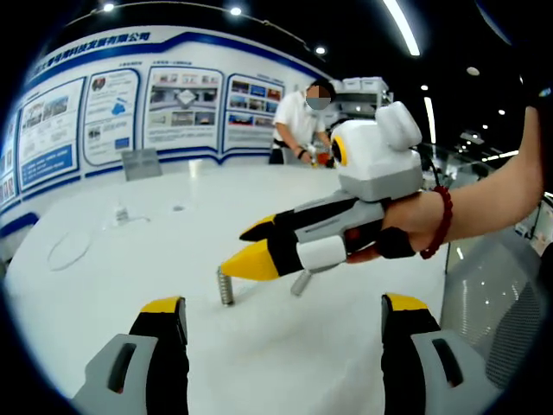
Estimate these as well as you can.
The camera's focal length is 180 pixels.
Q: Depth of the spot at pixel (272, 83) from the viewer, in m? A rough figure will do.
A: 2.25 meters, roughly.
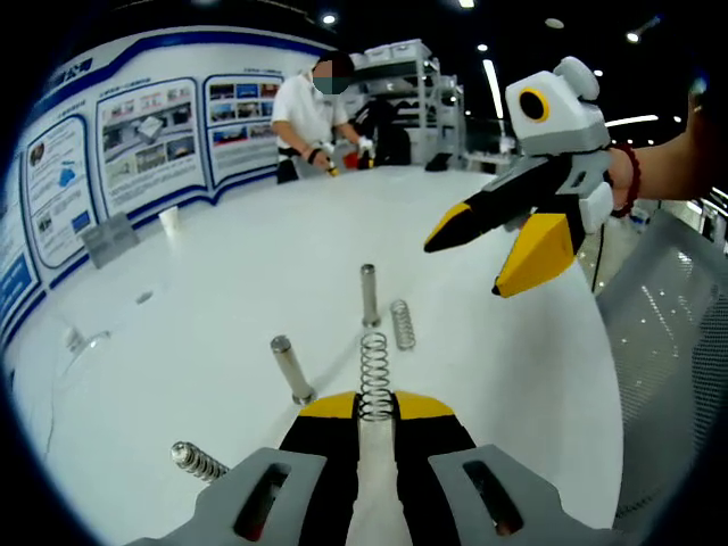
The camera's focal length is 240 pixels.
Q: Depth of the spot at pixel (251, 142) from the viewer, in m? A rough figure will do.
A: 1.89 meters, roughly.
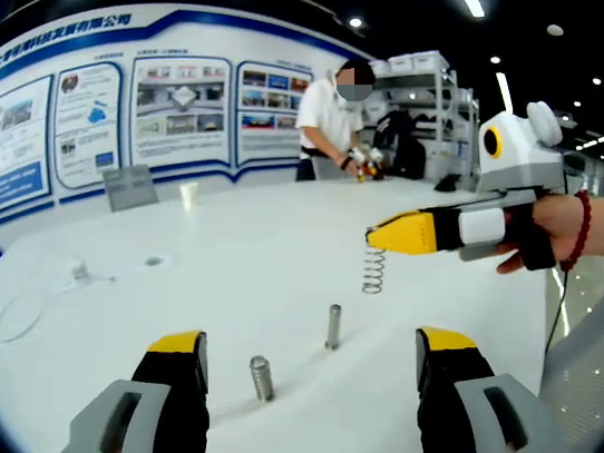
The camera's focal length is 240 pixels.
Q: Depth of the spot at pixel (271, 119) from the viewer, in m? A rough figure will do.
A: 2.30 meters, roughly.
